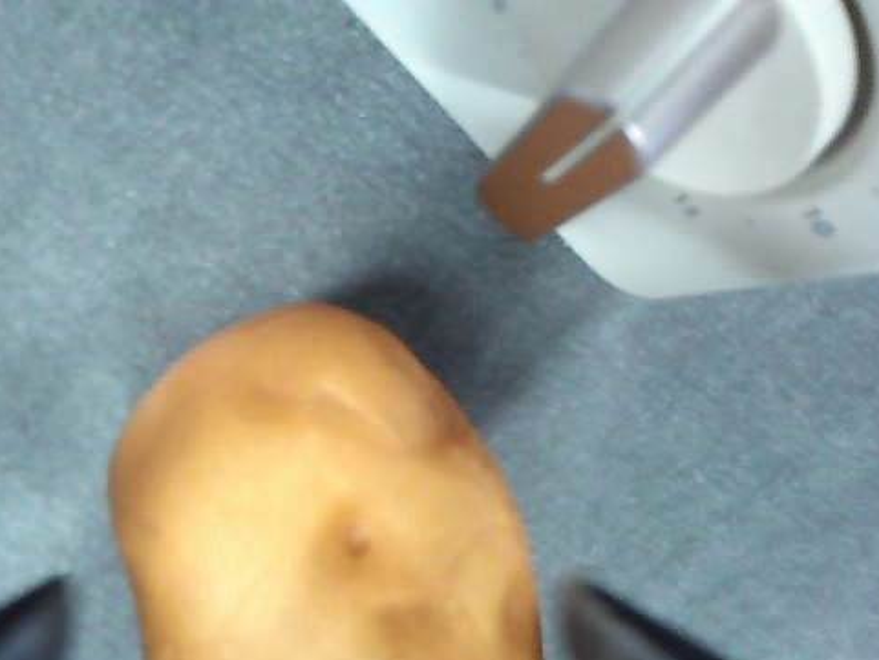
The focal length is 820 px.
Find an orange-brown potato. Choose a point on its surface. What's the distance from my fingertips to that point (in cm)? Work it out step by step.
Where the fingertips would meet: at (326, 595), depth: about 13.4 cm
Orange-brown potato: at (331, 569), depth: about 10.3 cm
Ahead = object depth - fingertip depth = 10.3 - 13.4 = -3.1 cm
Right of the fingertips: about 0.1 cm
Down from the fingertips: about -0.9 cm
Straight-line distance = sqrt(ahead^2 + right^2 + down^2) = sqrt((-3.1)^2 + 0.1^2 + (-0.9)^2) = 3.2 cm
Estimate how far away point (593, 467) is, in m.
0.167
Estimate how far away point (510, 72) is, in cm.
10.3
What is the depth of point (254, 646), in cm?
10.3
